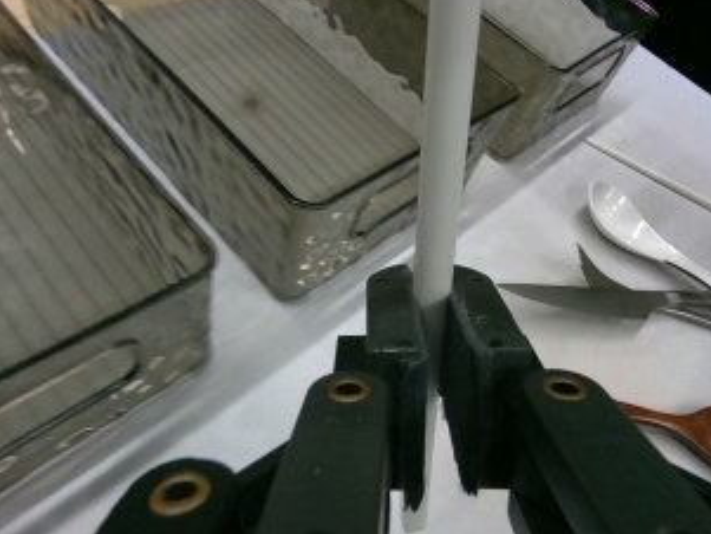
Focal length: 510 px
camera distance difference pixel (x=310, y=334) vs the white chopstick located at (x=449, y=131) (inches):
7
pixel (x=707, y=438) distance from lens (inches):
10
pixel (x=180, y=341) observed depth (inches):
8
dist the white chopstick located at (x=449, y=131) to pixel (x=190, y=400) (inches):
7
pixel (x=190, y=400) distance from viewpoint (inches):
9
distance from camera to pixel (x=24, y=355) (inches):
9
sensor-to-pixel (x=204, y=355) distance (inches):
9
